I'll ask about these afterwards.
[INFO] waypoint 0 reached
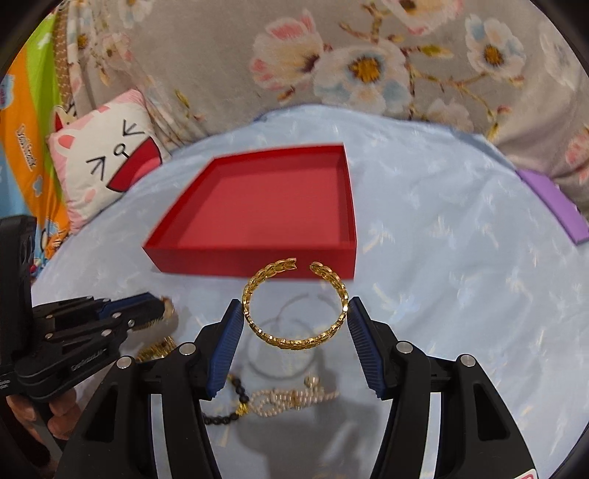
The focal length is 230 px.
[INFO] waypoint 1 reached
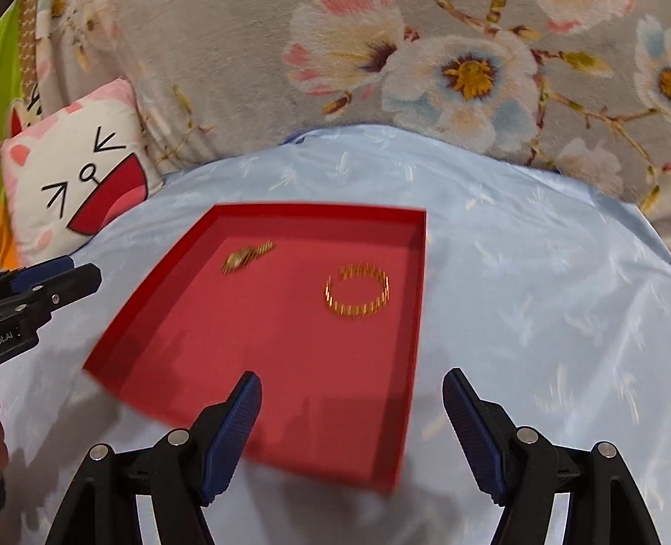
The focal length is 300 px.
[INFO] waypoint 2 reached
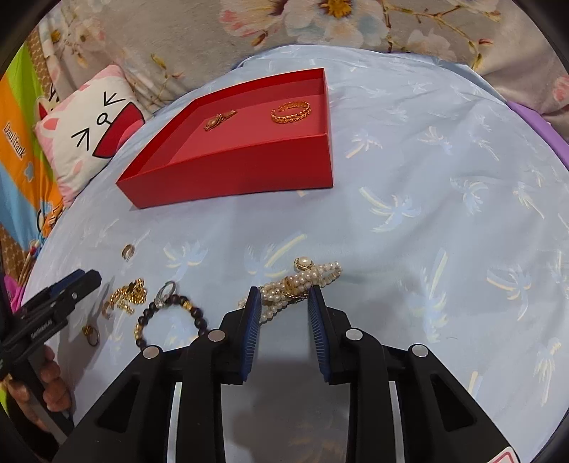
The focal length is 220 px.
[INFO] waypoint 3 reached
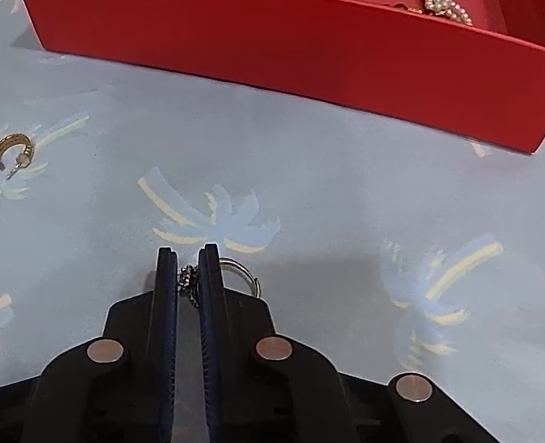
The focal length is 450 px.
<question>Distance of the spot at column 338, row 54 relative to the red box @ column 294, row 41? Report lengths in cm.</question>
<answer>1.7</answer>
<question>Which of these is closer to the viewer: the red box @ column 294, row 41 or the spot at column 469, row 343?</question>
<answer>spot at column 469, row 343</answer>
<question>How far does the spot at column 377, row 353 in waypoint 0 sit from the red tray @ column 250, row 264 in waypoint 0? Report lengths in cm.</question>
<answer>16.7</answer>
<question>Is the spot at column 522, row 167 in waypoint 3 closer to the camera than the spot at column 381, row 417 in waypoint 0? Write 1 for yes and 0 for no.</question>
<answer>0</answer>
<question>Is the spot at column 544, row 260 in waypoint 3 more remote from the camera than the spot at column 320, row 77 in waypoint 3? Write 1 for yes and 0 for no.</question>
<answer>0</answer>
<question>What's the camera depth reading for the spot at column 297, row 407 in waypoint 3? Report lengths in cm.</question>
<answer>7.1</answer>
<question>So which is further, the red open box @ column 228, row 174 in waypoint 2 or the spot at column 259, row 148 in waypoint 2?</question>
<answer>red open box @ column 228, row 174 in waypoint 2</answer>
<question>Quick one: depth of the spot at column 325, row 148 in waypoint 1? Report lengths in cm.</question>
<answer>42.4</answer>
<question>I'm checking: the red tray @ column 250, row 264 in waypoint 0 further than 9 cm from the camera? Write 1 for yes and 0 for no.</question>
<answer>1</answer>
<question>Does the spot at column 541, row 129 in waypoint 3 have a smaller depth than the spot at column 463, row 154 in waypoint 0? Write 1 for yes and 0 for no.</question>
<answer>1</answer>
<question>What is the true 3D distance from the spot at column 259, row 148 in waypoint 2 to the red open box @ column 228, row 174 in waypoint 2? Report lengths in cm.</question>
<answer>4.0</answer>
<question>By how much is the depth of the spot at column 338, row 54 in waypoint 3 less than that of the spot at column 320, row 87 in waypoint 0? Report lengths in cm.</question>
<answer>26.9</answer>
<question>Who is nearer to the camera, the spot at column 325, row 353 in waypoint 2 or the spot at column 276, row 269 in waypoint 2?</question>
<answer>spot at column 325, row 353 in waypoint 2</answer>
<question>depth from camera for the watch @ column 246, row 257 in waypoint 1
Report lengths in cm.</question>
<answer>31.8</answer>
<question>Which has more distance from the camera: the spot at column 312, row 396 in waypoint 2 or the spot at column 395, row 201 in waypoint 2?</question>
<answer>spot at column 395, row 201 in waypoint 2</answer>
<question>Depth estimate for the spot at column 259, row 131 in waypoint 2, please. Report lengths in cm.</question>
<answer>26.7</answer>
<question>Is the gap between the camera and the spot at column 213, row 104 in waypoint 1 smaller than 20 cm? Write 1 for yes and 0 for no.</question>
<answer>0</answer>
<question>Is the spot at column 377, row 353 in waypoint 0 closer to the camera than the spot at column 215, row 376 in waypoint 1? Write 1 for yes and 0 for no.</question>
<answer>1</answer>
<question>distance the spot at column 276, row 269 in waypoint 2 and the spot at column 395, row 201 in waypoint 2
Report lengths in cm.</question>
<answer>10.3</answer>
